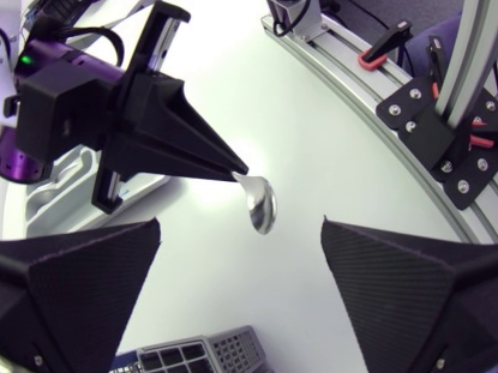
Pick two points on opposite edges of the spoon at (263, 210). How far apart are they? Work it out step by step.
Actual span ≈ 3.3 cm
Edge pixels: (251, 176), (271, 229)
Span in the image = √((271 − 251)² + (229 − 176)²) = 57 px
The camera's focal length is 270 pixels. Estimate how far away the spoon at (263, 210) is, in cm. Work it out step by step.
Distance from the camera = focal length × actual span ÷ span in the image = 270 × 3.3 ÷ 57 = 15.6 cm
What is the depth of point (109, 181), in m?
0.191
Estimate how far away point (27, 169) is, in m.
0.172
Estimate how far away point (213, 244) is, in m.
0.335
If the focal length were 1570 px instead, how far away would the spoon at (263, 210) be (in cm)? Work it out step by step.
Distance from the camera = focal length × actual span ÷ span in the image = 1570 × 3.3 ÷ 57 = 90.9 cm
